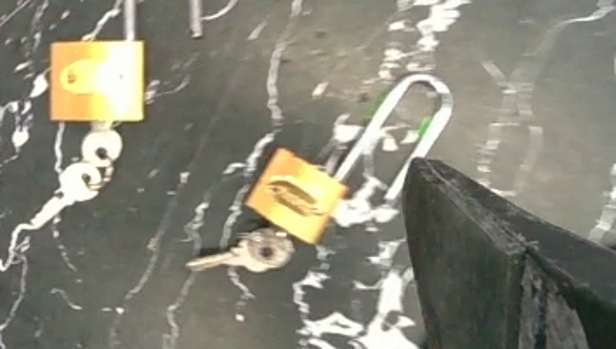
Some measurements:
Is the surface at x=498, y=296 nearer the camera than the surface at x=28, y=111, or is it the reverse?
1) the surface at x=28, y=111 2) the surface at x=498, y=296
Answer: 2)
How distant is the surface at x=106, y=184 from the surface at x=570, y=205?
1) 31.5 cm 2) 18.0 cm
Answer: 2)
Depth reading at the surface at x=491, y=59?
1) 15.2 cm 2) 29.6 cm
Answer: 2)
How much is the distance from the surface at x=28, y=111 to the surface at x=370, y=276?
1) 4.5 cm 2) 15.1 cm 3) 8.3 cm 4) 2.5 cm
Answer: 2)
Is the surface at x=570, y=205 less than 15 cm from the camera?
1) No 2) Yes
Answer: 1)
